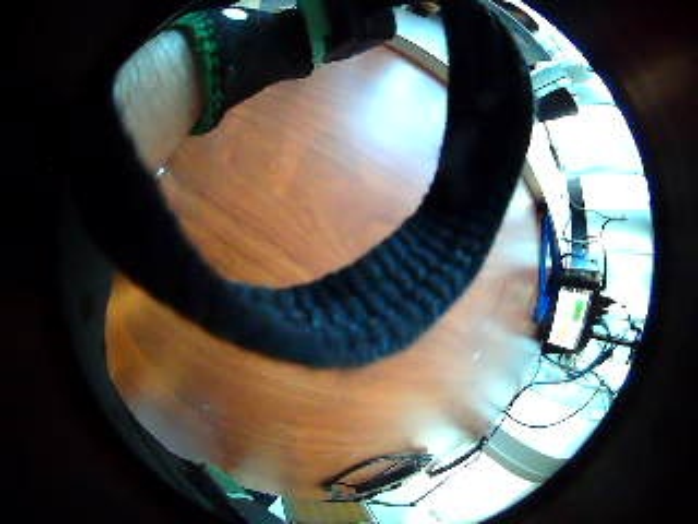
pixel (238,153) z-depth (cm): 6.0
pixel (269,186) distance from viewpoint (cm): 6.6
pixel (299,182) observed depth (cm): 7.0
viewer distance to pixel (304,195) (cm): 7.1
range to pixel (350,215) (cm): 7.9
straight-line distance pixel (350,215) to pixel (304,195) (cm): 2.4
